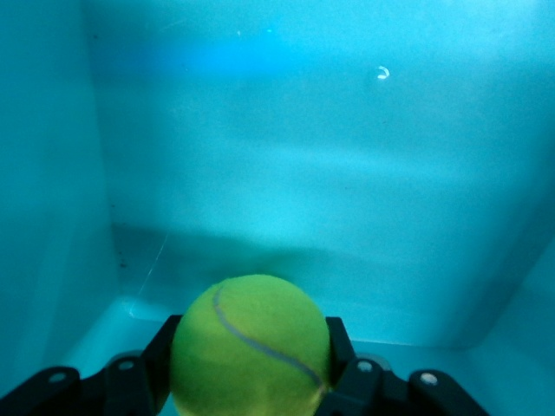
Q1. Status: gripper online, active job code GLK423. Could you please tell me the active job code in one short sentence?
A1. The active job code is GLK423.

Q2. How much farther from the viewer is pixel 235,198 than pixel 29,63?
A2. 0.058 metres

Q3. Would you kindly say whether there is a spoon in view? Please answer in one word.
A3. No

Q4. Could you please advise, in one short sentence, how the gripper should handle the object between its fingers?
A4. Please keep a gentle but firm grip on both sides of the ball so that it doesn't roll away.

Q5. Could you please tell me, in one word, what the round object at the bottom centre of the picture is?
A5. Ball

